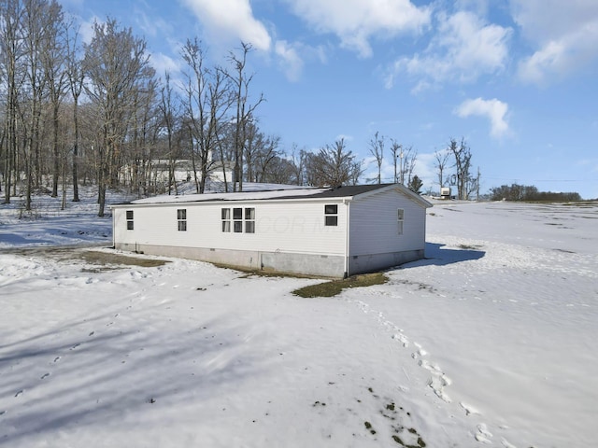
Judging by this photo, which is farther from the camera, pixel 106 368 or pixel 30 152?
pixel 30 152

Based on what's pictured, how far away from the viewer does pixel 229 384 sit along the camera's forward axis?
16.4 feet

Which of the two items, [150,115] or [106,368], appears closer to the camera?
[106,368]

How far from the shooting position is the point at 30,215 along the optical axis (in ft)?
82.8

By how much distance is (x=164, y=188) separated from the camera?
4025cm

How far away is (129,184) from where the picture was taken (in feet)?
120

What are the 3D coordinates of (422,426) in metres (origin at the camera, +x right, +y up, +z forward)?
(1.44, -2.35, 4.10)

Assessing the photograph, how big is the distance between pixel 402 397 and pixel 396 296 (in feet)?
19.0

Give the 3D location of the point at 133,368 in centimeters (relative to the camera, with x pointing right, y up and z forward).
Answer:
(-257, -224, 547)

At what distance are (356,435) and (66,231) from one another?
2603cm

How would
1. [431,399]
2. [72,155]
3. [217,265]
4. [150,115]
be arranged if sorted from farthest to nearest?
[150,115]
[72,155]
[217,265]
[431,399]

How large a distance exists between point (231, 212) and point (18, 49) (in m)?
25.9

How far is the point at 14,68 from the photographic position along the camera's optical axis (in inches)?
1091

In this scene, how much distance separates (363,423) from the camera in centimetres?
411

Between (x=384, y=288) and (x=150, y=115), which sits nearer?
(x=384, y=288)

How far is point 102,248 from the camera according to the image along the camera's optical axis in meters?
20.3

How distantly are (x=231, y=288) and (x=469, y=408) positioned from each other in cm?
820

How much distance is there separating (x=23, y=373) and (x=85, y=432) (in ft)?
7.28

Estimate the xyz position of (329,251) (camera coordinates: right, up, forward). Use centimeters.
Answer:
(120, -109, 1394)

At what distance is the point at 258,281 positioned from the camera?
504 inches

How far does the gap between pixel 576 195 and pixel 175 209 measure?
8594cm

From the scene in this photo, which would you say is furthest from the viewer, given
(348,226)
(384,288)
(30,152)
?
(30,152)

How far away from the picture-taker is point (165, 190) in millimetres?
41219
